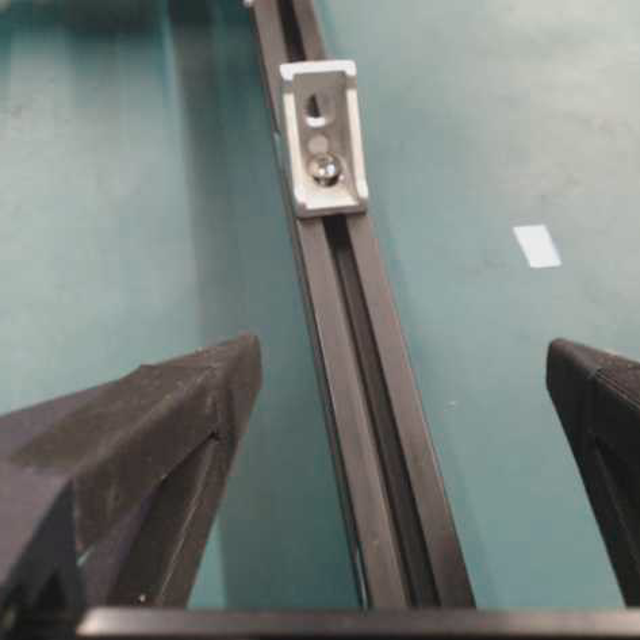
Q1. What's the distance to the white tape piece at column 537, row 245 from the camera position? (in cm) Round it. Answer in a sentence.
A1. That's 27 cm.

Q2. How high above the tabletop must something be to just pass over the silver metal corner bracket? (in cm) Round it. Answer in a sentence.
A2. Its top is 6 cm up.

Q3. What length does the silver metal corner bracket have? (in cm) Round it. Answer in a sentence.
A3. It measures roughly 4 cm.

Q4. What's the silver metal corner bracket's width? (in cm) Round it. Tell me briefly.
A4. About 2 cm, judging by the image.

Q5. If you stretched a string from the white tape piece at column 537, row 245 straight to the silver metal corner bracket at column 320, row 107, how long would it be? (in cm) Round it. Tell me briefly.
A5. Straight line: 9 cm.

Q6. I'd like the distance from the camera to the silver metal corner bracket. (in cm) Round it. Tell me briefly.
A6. Estimated at 22 cm.

